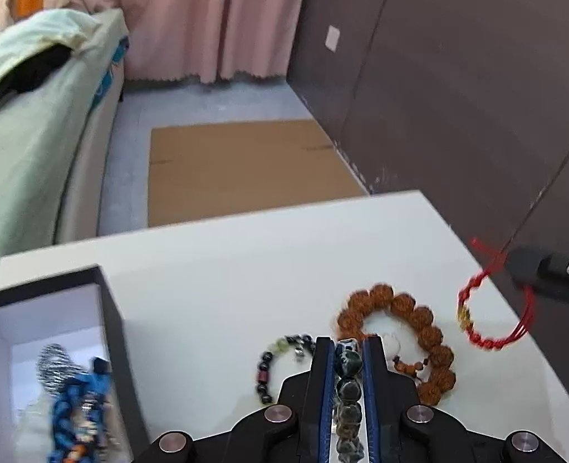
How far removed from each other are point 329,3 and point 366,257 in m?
1.302

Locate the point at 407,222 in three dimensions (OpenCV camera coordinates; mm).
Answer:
(119, -10, 319)

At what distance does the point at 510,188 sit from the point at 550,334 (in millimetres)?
307

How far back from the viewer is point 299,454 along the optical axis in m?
0.065

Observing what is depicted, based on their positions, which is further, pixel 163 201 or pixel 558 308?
pixel 163 201

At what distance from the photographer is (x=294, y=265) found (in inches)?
10.63

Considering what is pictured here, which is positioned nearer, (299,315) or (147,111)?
(299,315)

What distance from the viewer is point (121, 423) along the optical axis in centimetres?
12.1

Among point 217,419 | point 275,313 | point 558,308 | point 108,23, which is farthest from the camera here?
point 108,23

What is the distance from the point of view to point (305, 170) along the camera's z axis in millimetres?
1128

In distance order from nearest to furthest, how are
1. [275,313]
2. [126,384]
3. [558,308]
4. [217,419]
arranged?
[126,384]
[217,419]
[275,313]
[558,308]

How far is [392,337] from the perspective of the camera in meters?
0.229

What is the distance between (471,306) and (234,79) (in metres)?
1.662

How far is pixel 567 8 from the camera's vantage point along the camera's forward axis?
0.357 m

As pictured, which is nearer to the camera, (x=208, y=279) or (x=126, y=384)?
(x=126, y=384)

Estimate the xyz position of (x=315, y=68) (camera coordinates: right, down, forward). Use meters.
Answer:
(0.107, -0.697, 1.345)

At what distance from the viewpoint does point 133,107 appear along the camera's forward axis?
134.7 cm

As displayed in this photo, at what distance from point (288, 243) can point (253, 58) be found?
146.5cm

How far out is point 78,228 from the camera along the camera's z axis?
552mm

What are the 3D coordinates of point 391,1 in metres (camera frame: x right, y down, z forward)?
(0.281, -0.699, 0.827)

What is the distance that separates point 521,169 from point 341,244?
49.4cm

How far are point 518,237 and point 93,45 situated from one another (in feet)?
3.626

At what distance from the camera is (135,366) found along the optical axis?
19.6 centimetres
